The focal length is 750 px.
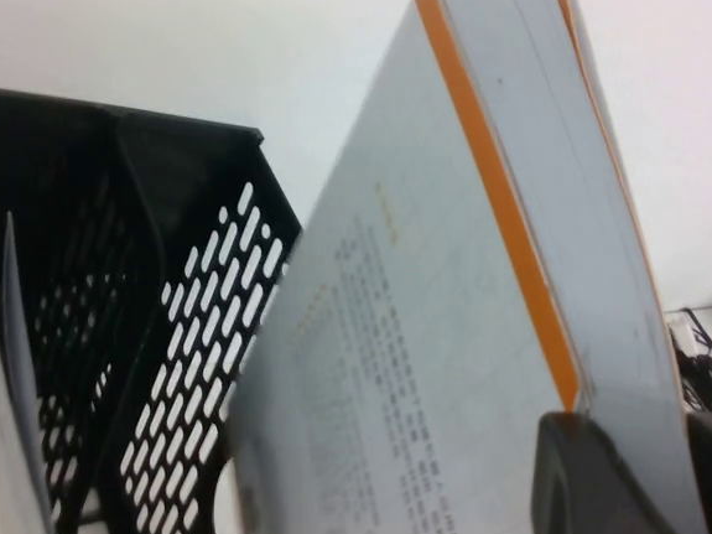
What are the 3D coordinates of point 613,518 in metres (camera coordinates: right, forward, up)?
(0.027, 0.081, -0.027)

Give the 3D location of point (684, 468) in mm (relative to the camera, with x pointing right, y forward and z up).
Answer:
(45, 105, -28)

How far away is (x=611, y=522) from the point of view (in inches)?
3.15

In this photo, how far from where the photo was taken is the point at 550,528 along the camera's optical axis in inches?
4.02

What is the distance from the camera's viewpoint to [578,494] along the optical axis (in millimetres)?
86

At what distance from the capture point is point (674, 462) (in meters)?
0.111

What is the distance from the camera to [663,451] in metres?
0.108

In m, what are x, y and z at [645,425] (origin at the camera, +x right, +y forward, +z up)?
(0.042, 0.109, -0.023)

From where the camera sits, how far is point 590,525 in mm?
79

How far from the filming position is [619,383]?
0.368 feet

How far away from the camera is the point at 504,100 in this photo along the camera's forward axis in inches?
5.12

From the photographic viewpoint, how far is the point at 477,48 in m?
0.134
